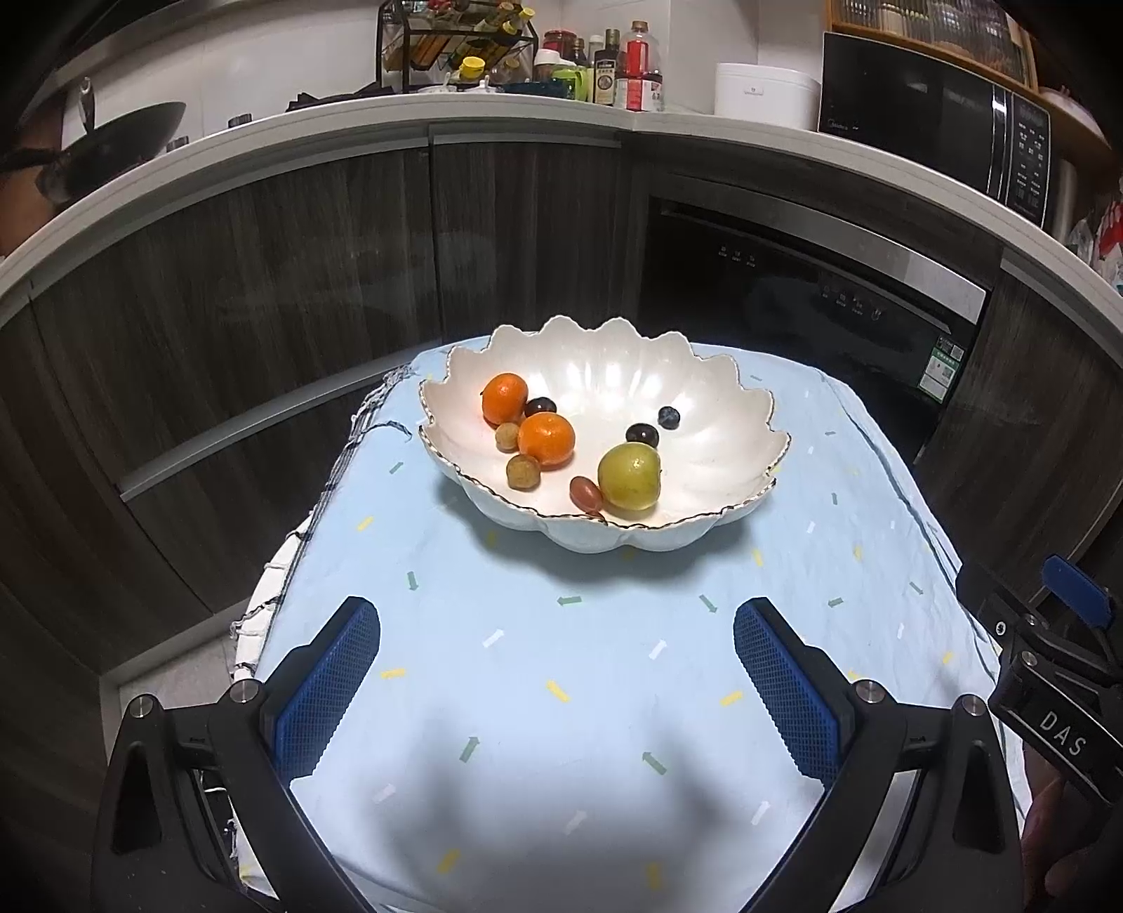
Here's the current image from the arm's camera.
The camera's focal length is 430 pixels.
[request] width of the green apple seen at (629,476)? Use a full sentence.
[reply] For the green apple seen at (629,476), the width is 43 mm.
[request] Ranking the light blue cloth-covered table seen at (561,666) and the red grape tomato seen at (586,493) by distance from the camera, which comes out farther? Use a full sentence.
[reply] Given the light blue cloth-covered table seen at (561,666) and the red grape tomato seen at (586,493), the farther one from the lens is the red grape tomato.
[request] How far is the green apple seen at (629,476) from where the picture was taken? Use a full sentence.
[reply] Measured from the camera, the green apple seen at (629,476) is 284 mm away.
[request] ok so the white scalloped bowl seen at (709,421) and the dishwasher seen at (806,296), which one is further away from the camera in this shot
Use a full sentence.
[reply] When the white scalloped bowl seen at (709,421) and the dishwasher seen at (806,296) are compared by camera distance, the farther is the dishwasher.
